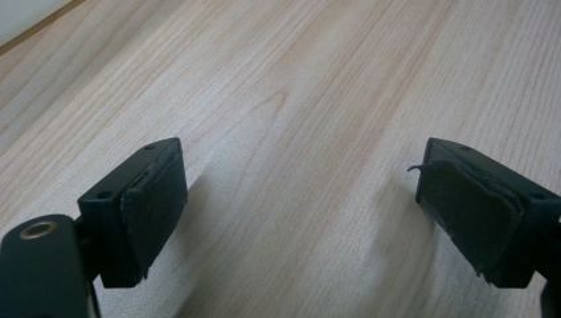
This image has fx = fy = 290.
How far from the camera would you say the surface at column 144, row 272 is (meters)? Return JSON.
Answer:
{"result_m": 0.068}
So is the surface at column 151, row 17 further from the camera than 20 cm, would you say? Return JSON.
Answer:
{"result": false}
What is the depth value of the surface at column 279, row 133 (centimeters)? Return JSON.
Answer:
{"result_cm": 11.1}
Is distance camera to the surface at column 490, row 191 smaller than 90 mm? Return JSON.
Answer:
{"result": true}
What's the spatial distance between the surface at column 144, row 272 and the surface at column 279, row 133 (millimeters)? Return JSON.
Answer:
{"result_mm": 65}
